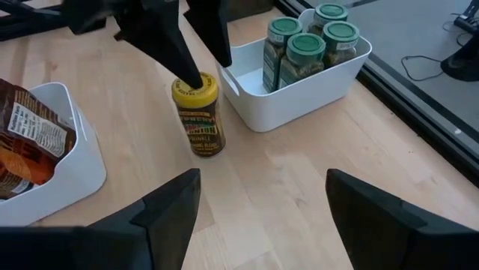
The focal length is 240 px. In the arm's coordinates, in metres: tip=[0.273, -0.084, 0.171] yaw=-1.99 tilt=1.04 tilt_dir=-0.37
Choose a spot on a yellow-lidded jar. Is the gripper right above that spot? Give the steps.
Yellow-lidded jar: pixel (197, 102)
Spot straight below the gripper: (266, 261)
Error right in the picture: about -0.062 m
Error up in the picture: about 0.126 m
Picture right, in the arm's axes = (cos(yaw), sin(yaw)) = (cos(-1.99), sin(-1.99)) = (-0.407, -0.913)
Picture up, in the arm's axes = (-sin(yaw), cos(yaw)) = (0.913, -0.407)
Move = error right * picture right + error up * picture up = -0.062 * (-0.407, -0.913) + 0.126 * (0.913, -0.407) = (0.140, 0.005) m
Target = tip + move = (0.273, -0.084) + (0.140, 0.005) = (0.413, -0.079) m
Length of the move = sqrt(0.140^2 + 0.005^2) = 0.140 m
Lined up (within 0.02 m)? 0.140 >= 0.02, so no
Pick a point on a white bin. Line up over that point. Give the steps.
White bin: pixel (266, 109)
Spot straight below the gripper: (266, 261)
Error right in the picture: about 0.011 m
Error up in the picture: about 0.160 m
Picture right, in the arm's axes = (cos(yaw), sin(yaw)) = (cos(-1.99), sin(-1.99)) = (-0.407, -0.913)
Picture up, in the arm's axes = (-sin(yaw), cos(yaw)) = (0.913, -0.407)
Move = error right * picture right + error up * picture up = 0.011 * (-0.407, -0.913) + 0.160 * (0.913, -0.407) = (0.142, -0.075) m
Target = tip + move = (0.273, -0.084) + (0.142, -0.075) = (0.415, -0.159) m
Length of the move = sqrt(0.142^2 + (-0.075)^2) = 0.161 m
Lined up before the move (within 0.02 m)? 0.161 >= 0.02, so no
